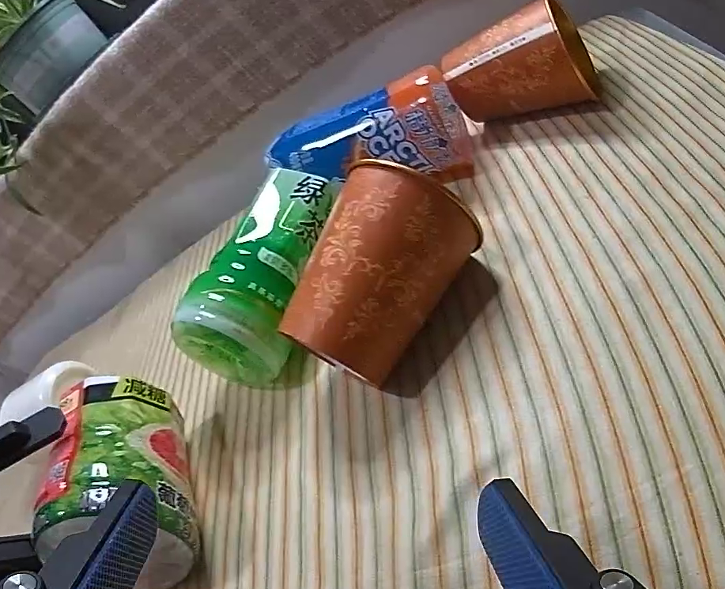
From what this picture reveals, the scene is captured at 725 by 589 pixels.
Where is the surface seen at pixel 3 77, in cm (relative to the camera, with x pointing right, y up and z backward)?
(-40.6, 27.4, -41.3)

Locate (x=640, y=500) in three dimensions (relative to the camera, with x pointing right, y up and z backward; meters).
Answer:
(0.094, -0.064, -0.131)

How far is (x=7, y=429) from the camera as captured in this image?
0.173m

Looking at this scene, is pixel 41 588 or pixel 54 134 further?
pixel 54 134

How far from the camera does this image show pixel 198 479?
9.77 inches

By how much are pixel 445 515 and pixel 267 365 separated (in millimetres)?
118

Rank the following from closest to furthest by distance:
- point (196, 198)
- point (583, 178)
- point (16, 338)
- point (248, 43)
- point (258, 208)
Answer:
point (583, 178)
point (258, 208)
point (248, 43)
point (196, 198)
point (16, 338)

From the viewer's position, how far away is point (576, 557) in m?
0.075

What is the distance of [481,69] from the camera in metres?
0.262

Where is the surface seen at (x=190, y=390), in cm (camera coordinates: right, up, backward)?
(-11.4, -6.3, -30.4)

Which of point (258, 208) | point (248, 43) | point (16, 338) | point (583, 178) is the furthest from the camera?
point (16, 338)

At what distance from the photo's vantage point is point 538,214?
9.26 inches

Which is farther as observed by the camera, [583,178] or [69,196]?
[69,196]

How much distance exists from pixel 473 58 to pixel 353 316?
18.2cm

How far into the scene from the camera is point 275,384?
0.262 m

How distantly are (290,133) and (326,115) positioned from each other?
2.7cm

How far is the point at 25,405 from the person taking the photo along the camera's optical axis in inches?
11.83

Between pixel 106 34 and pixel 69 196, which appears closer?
pixel 69 196

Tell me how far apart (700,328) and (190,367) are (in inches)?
11.89

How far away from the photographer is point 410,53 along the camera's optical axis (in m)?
0.382

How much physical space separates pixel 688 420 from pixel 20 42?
0.649 m

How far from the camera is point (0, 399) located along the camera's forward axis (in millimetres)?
571

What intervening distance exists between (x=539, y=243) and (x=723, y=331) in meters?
0.099
